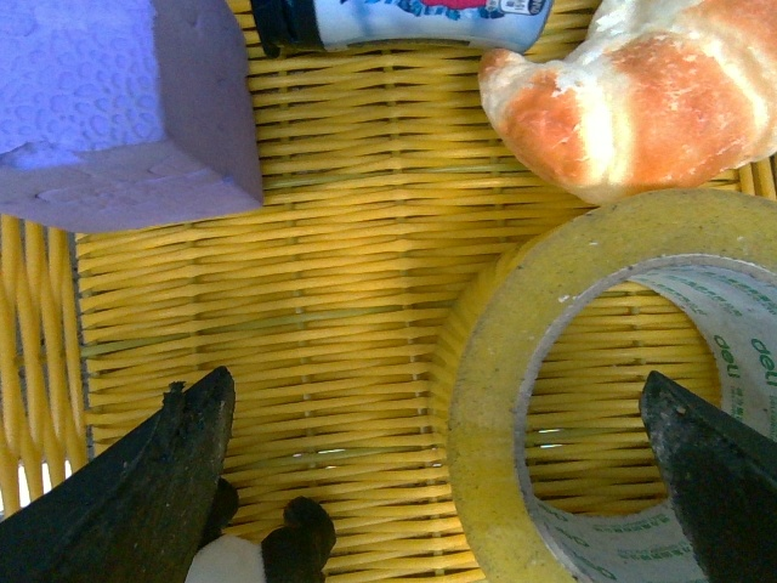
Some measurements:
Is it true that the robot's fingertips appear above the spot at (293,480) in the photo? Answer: Yes.
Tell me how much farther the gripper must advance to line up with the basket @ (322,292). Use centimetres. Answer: 5.8 centimetres.
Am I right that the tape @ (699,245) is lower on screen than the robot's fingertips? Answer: No.
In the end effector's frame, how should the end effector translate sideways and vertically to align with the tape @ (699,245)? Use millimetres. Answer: 59 millimetres to the right / 24 millimetres up.
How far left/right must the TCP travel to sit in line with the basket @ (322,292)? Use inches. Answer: 1.2 inches to the left.
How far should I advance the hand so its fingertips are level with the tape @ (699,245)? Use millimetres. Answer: 19 millimetres.
